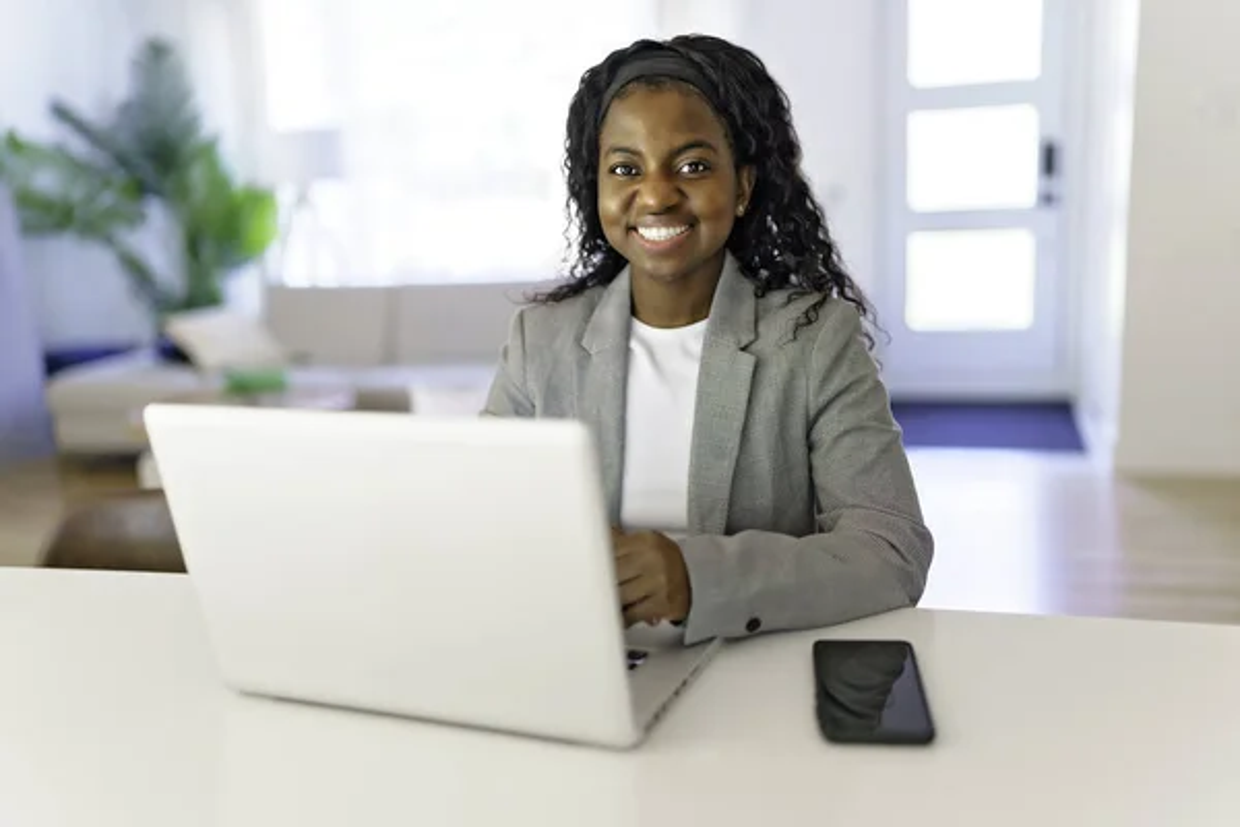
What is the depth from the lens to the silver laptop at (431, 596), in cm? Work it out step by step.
Edges: (204, 617), (720, 642)
Actual size across the view ≈ 35.4 cm
Size in the image = √((720 - 204)² + (642 - 617)²) = 517 px
Focal length ≈ 1220 px
Depth = focal length × actual size / size in the image = 1220 × 35.4 / 517 = 83.5 cm
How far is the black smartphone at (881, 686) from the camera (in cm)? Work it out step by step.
Edges: (815, 692), (925, 692)
Actual size across the view ≈ 8.4 cm
Size in the image = 925 - 815 = 110 px
Depth = focal length × actual size / size in the image = 1220 × 8.4 / 110 = 93.2 cm
